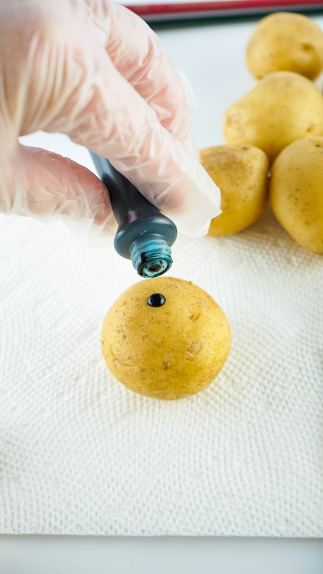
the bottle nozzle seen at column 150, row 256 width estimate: 1.4 cm
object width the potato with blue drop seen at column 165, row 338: 4.7 cm
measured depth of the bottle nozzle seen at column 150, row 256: 20.0 cm
